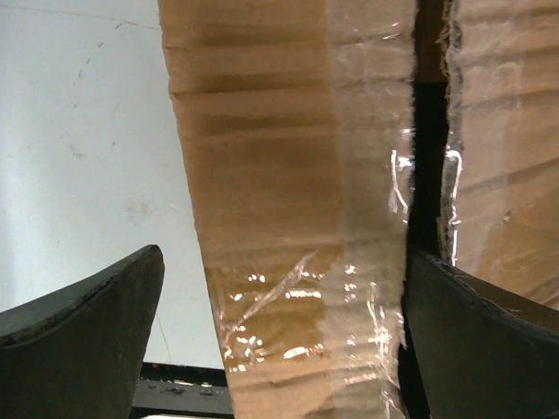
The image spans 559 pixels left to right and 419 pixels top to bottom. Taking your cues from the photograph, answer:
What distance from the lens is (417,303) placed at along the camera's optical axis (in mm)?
127

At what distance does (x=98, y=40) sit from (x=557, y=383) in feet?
1.08

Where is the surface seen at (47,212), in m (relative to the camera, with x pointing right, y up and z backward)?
(-0.197, -0.002, -0.337)

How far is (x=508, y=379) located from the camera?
76 millimetres

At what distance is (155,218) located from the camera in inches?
13.67

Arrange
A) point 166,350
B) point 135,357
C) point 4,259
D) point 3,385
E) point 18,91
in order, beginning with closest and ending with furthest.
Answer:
1. point 3,385
2. point 135,357
3. point 18,91
4. point 4,259
5. point 166,350

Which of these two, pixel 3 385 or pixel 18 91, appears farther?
pixel 18 91

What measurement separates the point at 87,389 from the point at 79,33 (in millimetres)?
280

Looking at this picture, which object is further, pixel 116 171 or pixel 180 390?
pixel 180 390

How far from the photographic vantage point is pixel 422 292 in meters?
0.12

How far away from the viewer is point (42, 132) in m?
0.31

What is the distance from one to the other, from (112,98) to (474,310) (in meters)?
0.30

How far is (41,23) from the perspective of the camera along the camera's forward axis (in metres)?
0.28

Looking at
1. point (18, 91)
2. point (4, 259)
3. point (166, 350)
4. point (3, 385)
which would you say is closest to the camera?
point (3, 385)

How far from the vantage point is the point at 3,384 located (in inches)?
2.54

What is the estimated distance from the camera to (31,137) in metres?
0.31

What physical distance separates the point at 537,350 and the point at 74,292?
0.10 m

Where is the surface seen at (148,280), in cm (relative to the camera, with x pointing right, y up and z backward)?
(-4.4, -2.4, -13.3)

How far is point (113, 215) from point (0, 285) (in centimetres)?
12.7

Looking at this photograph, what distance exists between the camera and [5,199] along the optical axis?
0.33m

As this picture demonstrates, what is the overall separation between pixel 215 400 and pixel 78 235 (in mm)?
226

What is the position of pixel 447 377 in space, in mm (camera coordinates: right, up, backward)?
(45, -45, -104)

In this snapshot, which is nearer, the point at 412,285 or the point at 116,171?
the point at 412,285
